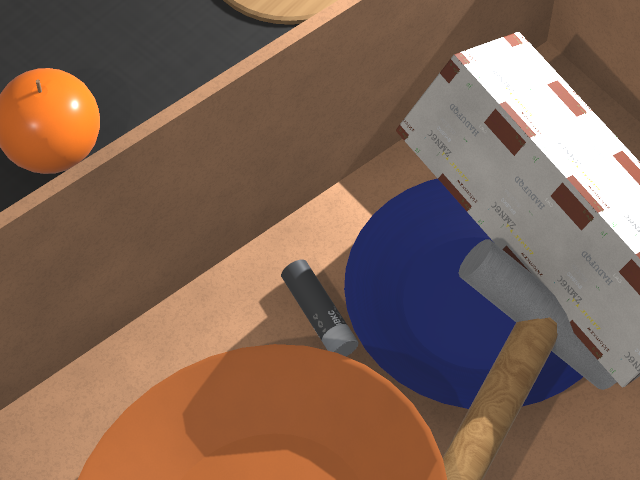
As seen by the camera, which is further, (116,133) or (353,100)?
(116,133)

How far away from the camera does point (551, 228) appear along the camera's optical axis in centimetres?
95.1

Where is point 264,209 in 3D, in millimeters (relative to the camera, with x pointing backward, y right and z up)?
(-1051, -34, 19)

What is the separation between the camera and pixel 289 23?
45.79 inches

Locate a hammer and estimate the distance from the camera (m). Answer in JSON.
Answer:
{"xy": [515, 358], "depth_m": 0.946}

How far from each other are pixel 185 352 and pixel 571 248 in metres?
0.243

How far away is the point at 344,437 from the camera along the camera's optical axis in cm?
94.6

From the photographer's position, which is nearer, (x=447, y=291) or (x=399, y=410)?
(x=399, y=410)

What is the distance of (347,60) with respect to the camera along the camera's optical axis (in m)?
0.993

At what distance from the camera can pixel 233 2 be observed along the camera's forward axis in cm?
116.8

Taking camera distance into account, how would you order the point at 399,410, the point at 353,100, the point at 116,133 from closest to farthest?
the point at 399,410
the point at 353,100
the point at 116,133

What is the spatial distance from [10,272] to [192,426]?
0.143m

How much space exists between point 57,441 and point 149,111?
246 millimetres

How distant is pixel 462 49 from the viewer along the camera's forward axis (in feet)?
3.545

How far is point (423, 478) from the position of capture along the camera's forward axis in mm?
908

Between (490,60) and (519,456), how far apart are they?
0.754ft

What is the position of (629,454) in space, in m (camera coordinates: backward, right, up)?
(-0.989, 0.180, -0.125)

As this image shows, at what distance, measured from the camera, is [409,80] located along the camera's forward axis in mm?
1062
